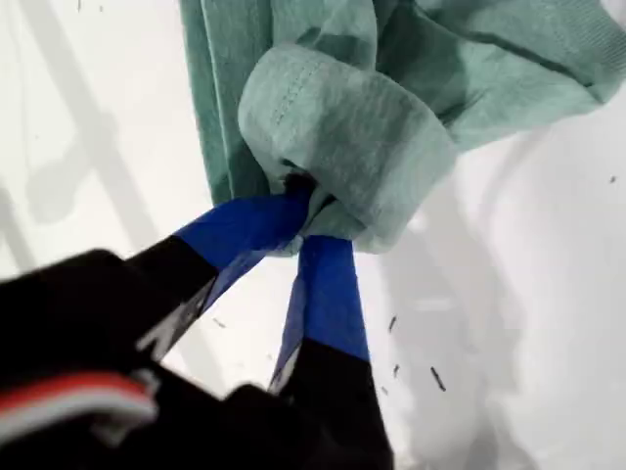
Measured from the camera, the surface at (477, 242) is 23.5 cm away.
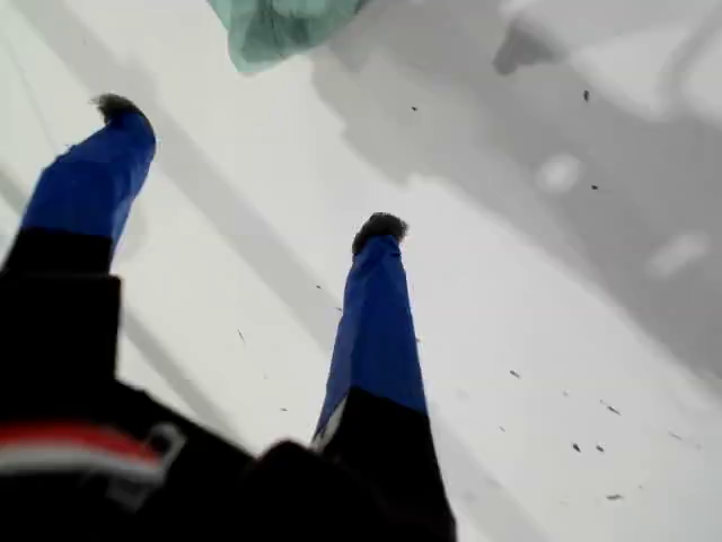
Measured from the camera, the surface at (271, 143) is 21.8 cm away.
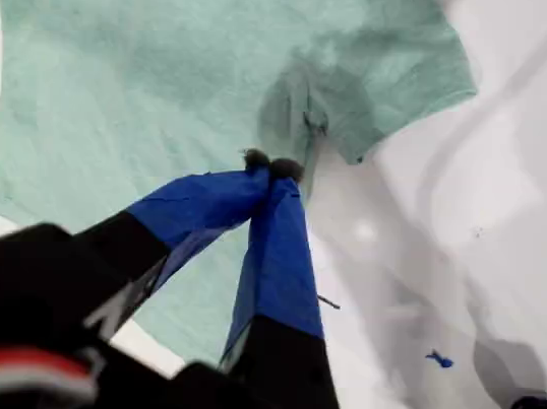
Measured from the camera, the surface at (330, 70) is 25.1 cm away.
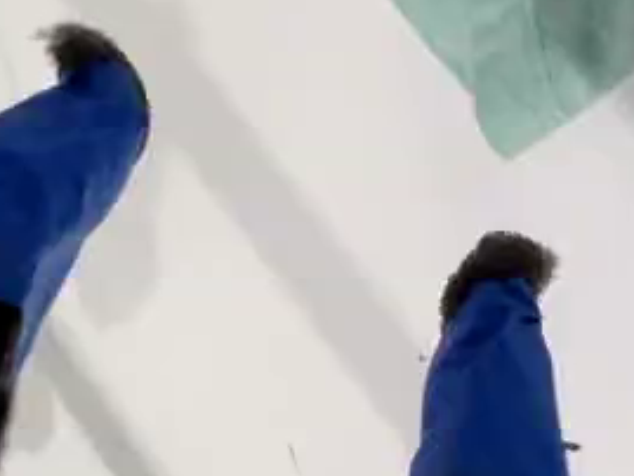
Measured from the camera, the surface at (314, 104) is 29.8 cm away.
